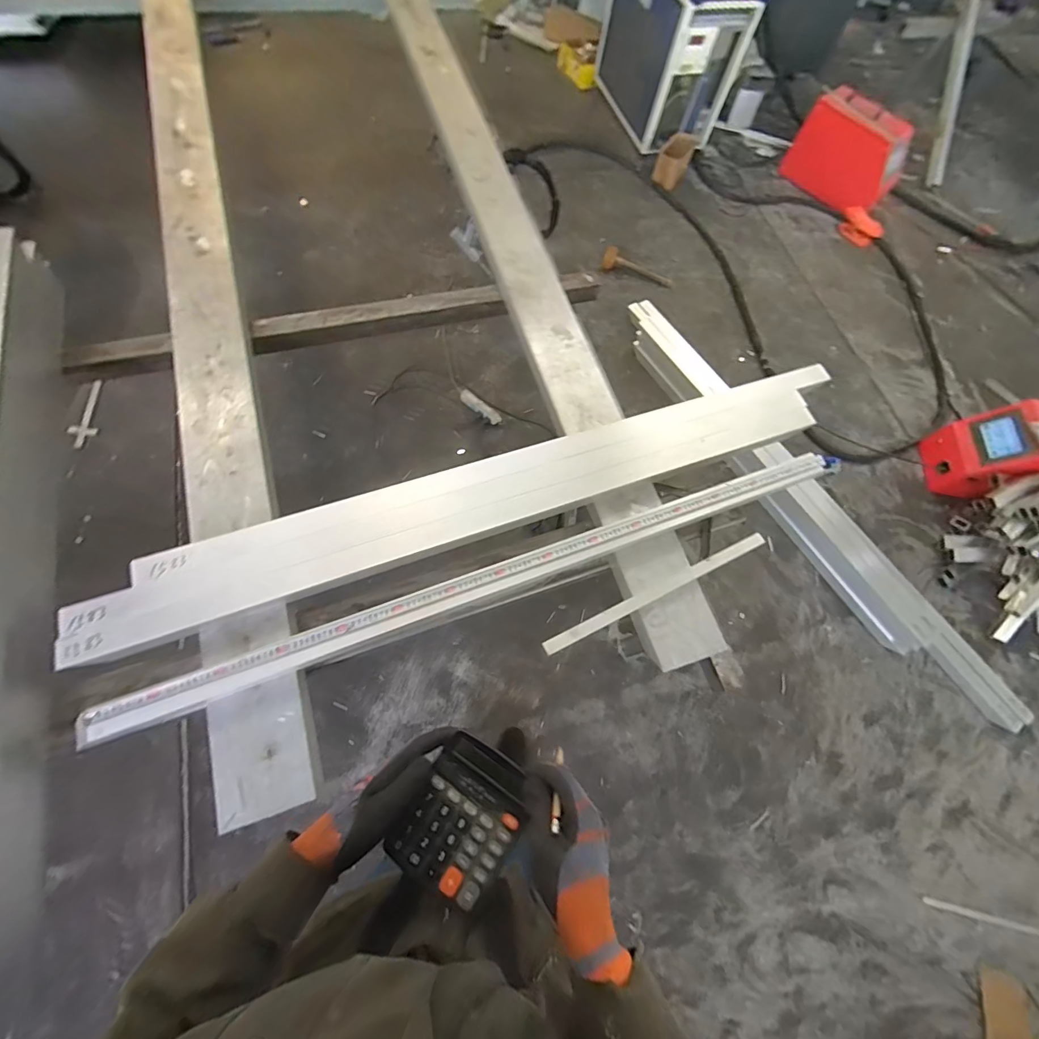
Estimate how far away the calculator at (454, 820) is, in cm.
45.2
